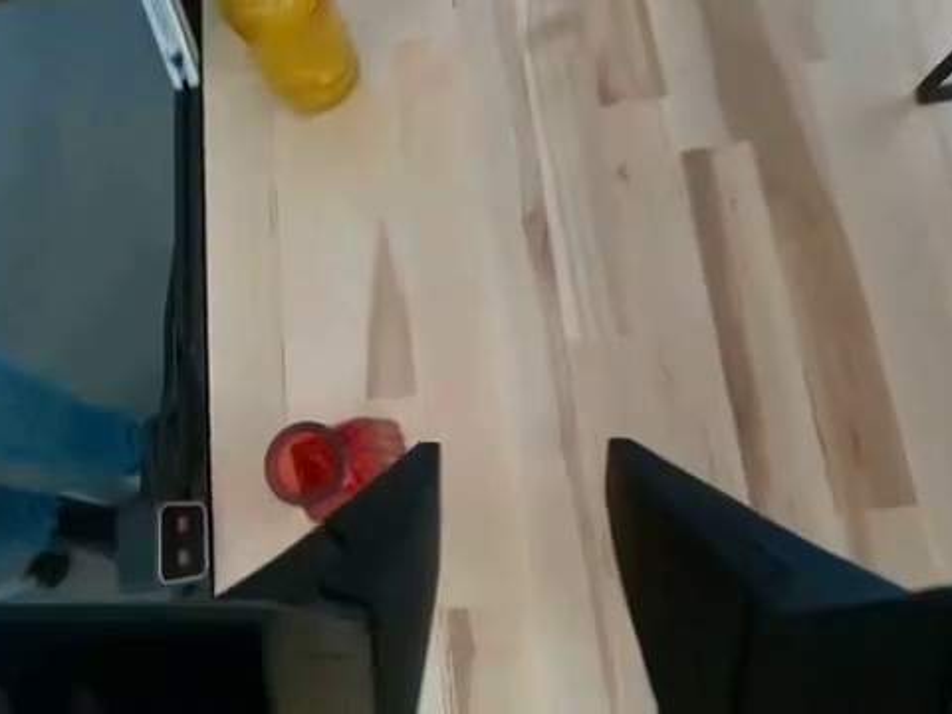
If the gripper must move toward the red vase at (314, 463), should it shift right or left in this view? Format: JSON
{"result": "left"}
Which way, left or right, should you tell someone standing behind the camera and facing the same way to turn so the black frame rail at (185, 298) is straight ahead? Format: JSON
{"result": "left"}
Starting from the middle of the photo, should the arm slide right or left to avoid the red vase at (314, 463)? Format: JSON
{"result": "right"}
